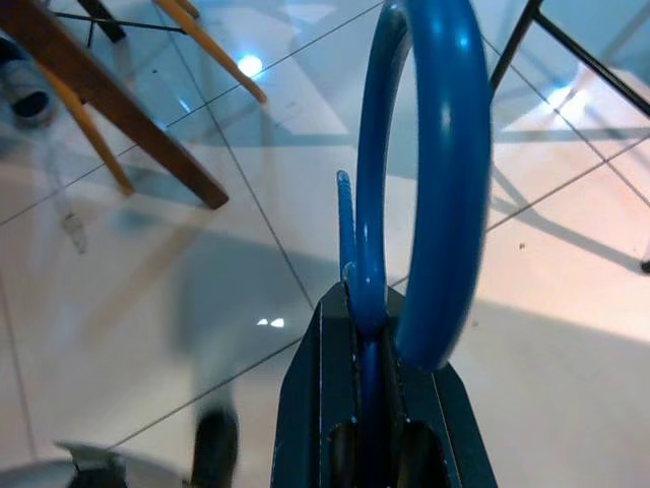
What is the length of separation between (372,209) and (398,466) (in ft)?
0.160

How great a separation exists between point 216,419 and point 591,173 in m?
0.750

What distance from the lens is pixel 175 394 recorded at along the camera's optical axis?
0.719 m

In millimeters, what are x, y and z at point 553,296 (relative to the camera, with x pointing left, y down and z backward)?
(-360, 93, -651)

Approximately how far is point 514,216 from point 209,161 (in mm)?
592

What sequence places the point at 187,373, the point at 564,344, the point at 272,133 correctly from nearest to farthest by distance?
the point at 564,344
the point at 187,373
the point at 272,133

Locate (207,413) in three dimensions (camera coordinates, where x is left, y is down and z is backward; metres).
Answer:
(0.195, 0.294, -0.692)

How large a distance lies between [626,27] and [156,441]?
1097 mm

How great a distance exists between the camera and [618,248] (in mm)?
657

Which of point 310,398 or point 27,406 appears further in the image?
point 27,406

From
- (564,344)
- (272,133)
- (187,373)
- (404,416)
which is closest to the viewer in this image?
(404,416)

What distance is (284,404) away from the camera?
0.226 ft

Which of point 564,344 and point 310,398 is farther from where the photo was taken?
point 564,344

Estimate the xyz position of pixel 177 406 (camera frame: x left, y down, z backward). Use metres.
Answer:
(0.252, 0.290, -0.711)

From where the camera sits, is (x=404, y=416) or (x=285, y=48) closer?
(x=404, y=416)

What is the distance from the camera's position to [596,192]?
0.691 m

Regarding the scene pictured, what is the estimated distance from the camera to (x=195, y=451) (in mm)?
658

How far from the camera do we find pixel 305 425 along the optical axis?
0.065m

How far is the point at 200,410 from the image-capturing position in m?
0.698

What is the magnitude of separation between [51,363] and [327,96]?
2.459ft

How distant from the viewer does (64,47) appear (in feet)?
1.584

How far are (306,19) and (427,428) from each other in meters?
0.993

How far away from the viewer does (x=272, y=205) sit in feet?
2.619
